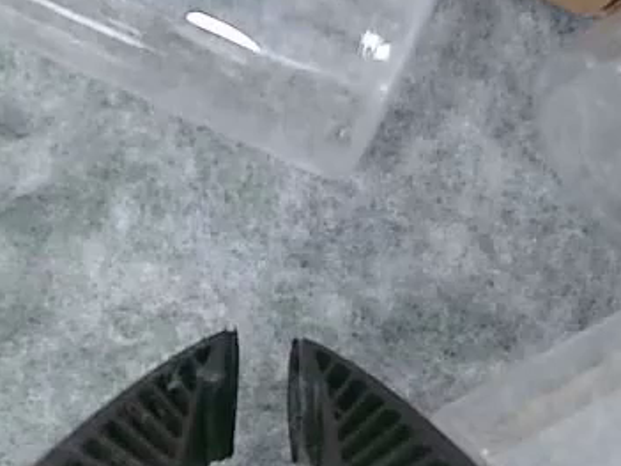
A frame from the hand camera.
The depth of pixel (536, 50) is 6 in.
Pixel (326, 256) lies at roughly 6 in from the camera.
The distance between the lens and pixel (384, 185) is 6 in.
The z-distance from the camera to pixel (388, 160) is 6 in.
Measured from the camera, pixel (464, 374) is 6 in away.
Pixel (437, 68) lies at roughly 6 in from the camera.
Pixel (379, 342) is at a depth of 6 in.
